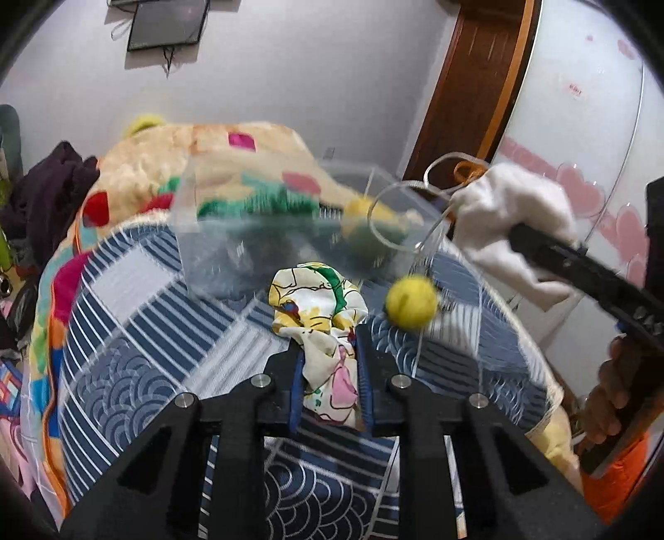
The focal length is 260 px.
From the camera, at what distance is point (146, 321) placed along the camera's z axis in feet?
0.51

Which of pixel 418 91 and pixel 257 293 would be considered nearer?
pixel 257 293

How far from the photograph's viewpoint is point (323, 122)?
5.184ft

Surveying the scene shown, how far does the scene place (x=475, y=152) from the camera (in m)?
1.59

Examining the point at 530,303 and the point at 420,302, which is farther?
the point at 530,303

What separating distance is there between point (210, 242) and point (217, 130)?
67.1cm

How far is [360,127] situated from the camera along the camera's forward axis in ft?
5.78

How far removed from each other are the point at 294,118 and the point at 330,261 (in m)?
1.58

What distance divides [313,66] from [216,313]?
5.454ft

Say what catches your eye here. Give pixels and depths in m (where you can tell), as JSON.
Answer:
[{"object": "pouch", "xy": [511, 224], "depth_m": 0.114}, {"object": "flowered scrunchie", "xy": [320, 308], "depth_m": 0.120}, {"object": "clear plastic bin", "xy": [257, 249]}, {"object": "blue patterned cloth", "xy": [137, 332], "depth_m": 0.147}, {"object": "yellow ball", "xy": [411, 303], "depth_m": 0.207}, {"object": "wooden door", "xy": [469, 83], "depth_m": 1.402}]

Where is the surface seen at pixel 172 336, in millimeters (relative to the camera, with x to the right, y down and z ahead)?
(-119, 50, 158)

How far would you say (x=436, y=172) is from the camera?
6.379 feet

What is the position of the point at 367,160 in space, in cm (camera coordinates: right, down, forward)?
(29.5, -92.6, 204.5)

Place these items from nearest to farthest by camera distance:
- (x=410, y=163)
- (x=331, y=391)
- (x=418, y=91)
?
(x=331, y=391) → (x=418, y=91) → (x=410, y=163)

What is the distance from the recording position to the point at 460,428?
6.1 cm

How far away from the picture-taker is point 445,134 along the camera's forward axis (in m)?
1.76

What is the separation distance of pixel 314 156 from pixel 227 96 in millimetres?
808

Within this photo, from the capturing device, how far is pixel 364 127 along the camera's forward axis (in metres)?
1.78
